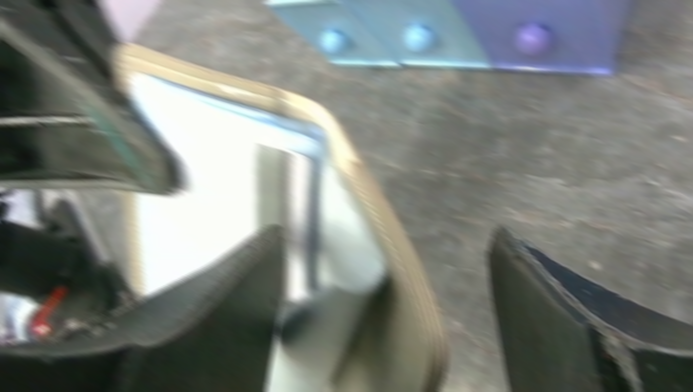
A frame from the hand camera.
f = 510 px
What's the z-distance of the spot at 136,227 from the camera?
The spot at 136,227 sits about 0.193 m away.
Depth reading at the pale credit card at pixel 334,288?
Depth: 0.149 m.
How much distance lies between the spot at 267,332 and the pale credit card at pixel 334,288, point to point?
Best guess: 0.027 m.
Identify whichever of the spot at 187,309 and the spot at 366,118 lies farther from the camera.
Farther: the spot at 366,118
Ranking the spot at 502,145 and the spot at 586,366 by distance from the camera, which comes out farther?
The spot at 502,145.
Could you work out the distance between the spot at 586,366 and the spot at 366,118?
roughly 0.307 m
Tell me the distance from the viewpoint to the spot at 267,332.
Estimated at 0.129 m.
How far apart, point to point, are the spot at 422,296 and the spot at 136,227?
0.118 m
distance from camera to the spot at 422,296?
0.123 m or so.
